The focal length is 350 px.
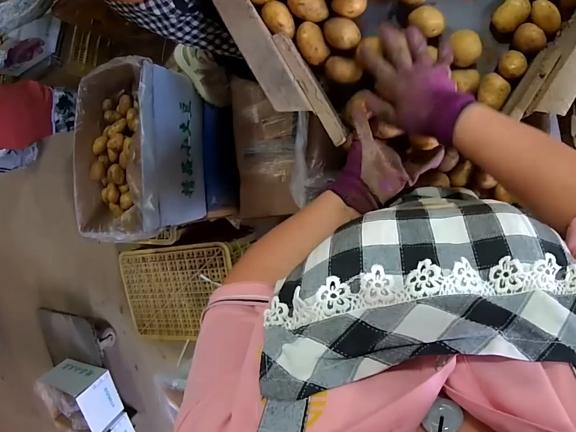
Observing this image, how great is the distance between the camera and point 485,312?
169mm

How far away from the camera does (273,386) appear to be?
7.51 inches

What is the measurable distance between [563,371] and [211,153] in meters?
0.981

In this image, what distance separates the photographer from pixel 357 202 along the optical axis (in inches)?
15.76

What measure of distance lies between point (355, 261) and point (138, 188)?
63.4cm

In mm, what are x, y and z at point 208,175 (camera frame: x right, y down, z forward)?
(-237, -117, 1014)

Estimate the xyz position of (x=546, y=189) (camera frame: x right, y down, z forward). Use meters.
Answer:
(0.227, -0.027, 0.250)

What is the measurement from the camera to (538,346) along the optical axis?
0.476 feet

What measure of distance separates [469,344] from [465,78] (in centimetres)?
37.9

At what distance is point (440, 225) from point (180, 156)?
756 mm

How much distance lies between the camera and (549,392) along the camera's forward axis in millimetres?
124

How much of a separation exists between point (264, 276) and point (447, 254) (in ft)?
0.643

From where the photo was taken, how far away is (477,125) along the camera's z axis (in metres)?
0.297

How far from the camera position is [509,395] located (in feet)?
0.433

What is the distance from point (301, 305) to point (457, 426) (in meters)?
0.118

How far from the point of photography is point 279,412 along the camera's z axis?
0.178 m

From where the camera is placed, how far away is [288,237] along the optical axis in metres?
0.383

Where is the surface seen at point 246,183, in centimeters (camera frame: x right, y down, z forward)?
(-11.3, -8.6, 93.5)
